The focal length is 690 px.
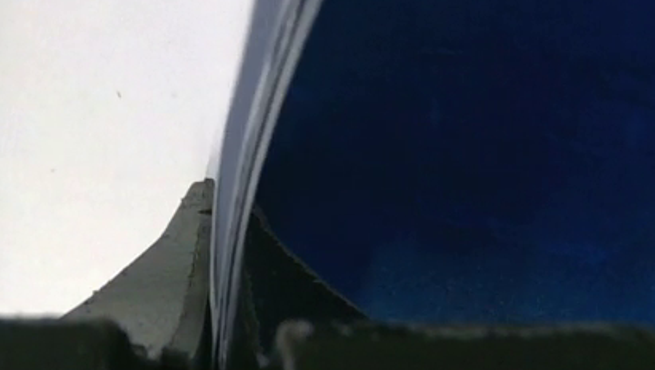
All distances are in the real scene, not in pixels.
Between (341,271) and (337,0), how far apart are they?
0.185ft

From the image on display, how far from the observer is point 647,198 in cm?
12.4

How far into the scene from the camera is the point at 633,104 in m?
0.120

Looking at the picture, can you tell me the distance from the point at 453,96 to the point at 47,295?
0.124m

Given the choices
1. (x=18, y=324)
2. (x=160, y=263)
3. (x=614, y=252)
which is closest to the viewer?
(x=18, y=324)

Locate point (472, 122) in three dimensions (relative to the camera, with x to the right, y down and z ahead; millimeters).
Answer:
(26, -12, 130)

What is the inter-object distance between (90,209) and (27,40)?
0.045m

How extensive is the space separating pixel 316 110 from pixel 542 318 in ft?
0.188

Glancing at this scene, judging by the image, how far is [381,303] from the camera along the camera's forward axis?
149 millimetres

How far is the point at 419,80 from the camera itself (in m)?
0.131

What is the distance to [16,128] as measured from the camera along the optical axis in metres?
0.168

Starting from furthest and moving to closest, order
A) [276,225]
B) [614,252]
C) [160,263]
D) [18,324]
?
[276,225]
[614,252]
[160,263]
[18,324]

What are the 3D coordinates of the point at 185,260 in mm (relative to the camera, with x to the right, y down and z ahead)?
(-20, 11, 96)

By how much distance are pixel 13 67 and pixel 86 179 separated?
3.4 centimetres

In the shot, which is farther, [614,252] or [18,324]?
[614,252]

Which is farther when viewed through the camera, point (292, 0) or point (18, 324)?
point (292, 0)

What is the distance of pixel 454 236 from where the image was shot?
0.139 m

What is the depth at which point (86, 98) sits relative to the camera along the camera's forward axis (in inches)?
6.24

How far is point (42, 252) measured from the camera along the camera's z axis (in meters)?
0.180

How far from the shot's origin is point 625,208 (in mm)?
126

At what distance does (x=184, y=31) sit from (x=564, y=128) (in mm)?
77

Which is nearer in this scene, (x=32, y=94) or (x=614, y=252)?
(x=614, y=252)

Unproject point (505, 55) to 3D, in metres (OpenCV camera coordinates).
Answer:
(0.031, -0.023, 0.124)
